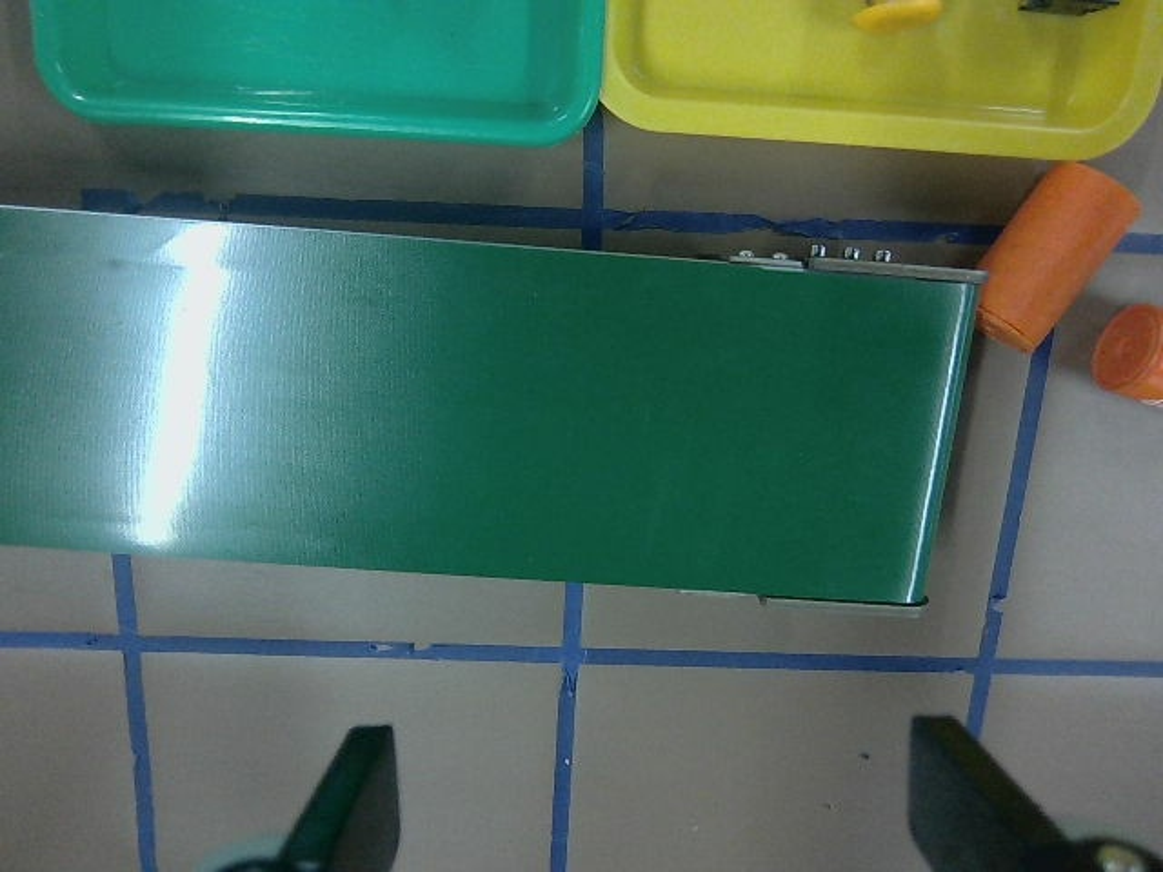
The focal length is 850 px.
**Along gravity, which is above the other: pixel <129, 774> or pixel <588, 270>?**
The one that's higher is pixel <588, 270>.

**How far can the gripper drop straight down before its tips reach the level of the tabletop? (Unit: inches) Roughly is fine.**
The tool tip's height over the tabletop is 11 inches.

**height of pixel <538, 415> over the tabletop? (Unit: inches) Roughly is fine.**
Pixel <538, 415> is 3 inches above the tabletop.

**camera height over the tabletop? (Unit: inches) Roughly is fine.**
The lens's height over the tabletop is 17 inches.

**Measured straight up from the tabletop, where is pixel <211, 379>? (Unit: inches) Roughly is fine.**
Measured up from the tabletop, pixel <211, 379> is at 3 inches.

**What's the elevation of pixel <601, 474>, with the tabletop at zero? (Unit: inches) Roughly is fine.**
Relative to the tabletop, the height of pixel <601, 474> is 3 inches.

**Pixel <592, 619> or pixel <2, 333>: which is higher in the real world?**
Of pixel <592, 619> and pixel <2, 333>, pixel <2, 333> is higher.

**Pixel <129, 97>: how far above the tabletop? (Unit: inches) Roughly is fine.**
Measured up from the tabletop, pixel <129, 97> is at 1 inch.

